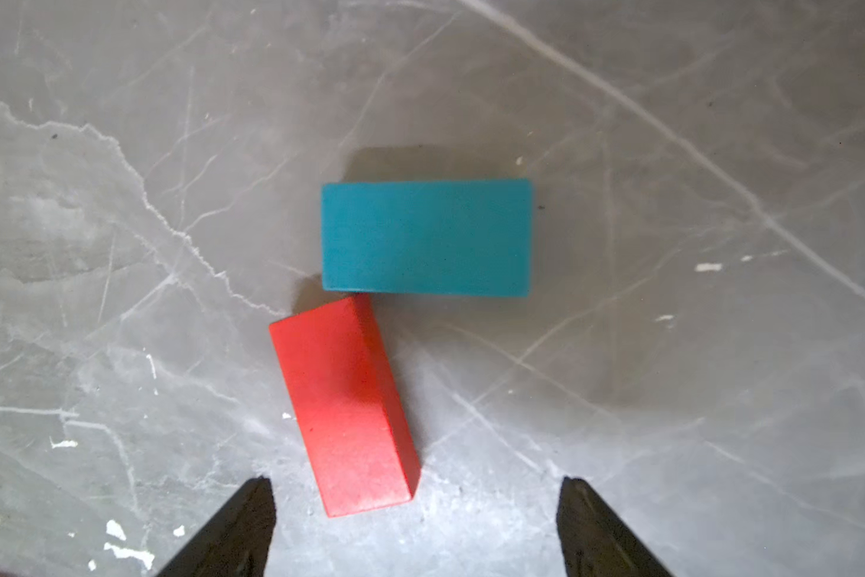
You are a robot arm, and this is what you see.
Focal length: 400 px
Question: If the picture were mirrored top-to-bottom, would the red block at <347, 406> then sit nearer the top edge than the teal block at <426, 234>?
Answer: yes

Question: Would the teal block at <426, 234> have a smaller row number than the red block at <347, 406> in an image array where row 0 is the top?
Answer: yes

